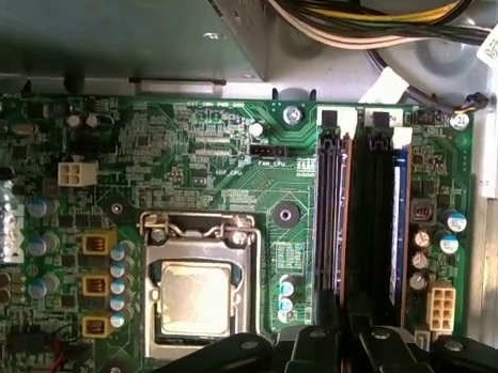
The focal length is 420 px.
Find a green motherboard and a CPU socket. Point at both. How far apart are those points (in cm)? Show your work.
Green motherboard: at (141, 230), depth ≈ 18.2 cm
CPU socket: at (201, 293), depth ≈ 18.3 cm
Offset across the image ≈ 3.8 cm
Depth offset = 18.3 - 18.2 = 0.1 cm
Straight-line distance = √(offset across the image² + depth offset²) = √(3.8² + 0.1²) = 3.8 cm
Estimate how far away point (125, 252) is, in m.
0.18
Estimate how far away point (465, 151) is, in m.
0.18
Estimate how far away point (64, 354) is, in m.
0.19
